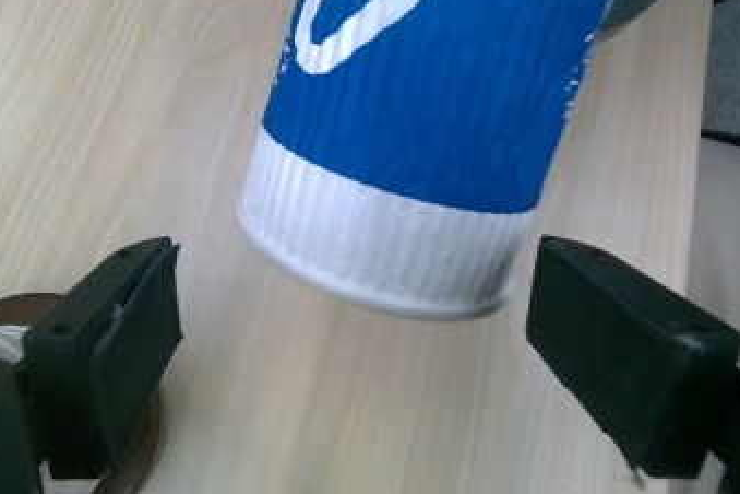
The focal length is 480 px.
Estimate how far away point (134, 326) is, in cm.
7.9
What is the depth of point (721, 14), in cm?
101.8
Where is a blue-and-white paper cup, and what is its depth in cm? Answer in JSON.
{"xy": [435, 57], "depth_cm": 8.5}
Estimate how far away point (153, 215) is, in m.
0.227
